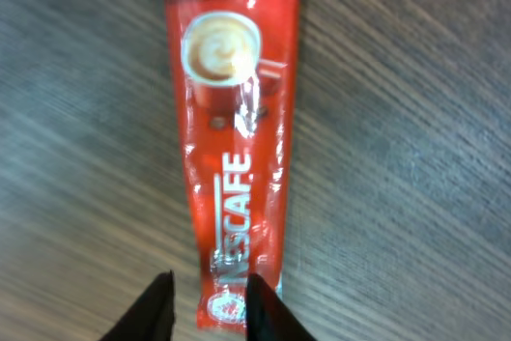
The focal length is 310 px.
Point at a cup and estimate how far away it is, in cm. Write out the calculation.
Location: (235, 77)
Edges: (193, 85), (261, 39)
Apparent size = √((261 - 193)² + (85 - 39)²) = 82 px
Physical size ≈ 1.8 cm
Distance from the camera = focal length × physical size / apparent size = 310 × 1.8 / 82 = 6.8 cm
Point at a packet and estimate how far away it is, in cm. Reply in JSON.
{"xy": [233, 35], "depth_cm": 6.6}
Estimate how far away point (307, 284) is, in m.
0.12
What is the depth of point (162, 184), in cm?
10.4
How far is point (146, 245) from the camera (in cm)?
11.9
